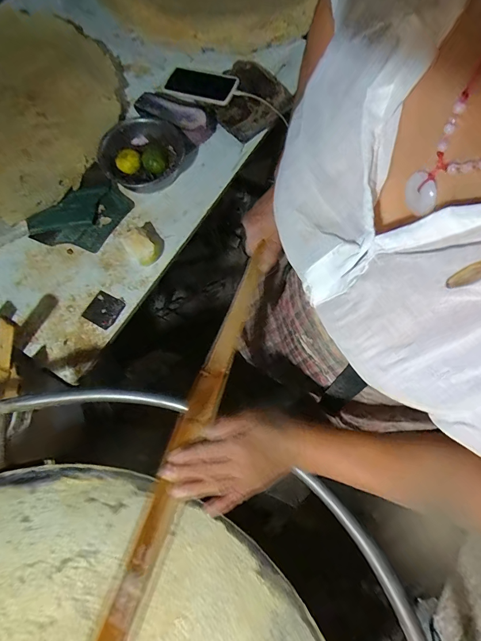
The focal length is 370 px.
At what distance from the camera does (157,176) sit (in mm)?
741

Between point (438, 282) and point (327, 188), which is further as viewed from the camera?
point (327, 188)

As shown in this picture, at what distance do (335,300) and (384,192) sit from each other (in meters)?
0.077

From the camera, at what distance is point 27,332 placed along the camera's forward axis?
67.1 cm

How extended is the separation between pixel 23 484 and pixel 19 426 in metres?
0.220

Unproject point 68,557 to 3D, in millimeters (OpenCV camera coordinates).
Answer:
(-187, 258, 401)

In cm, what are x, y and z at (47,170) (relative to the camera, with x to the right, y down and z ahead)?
(-40.9, -31.8, 78.2)

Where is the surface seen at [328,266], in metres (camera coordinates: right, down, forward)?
(0.062, -0.038, 0.261)

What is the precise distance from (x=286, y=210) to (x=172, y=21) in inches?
37.68

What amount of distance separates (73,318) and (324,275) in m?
0.558

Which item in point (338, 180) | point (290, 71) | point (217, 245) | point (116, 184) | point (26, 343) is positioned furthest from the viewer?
point (217, 245)

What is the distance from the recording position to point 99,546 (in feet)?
1.330

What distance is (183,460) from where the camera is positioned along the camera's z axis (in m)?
0.418

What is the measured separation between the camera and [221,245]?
1.421 meters

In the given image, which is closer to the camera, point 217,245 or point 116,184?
point 116,184

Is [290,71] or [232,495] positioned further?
[290,71]

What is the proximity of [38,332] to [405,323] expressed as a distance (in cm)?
65.2

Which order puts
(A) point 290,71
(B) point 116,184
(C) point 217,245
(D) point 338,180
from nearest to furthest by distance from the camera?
(D) point 338,180
(B) point 116,184
(A) point 290,71
(C) point 217,245

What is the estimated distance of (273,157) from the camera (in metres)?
1.438

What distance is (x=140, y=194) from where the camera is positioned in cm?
75.7

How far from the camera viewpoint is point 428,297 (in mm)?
203

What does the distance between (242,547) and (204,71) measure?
97.6cm

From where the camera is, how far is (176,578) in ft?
1.282
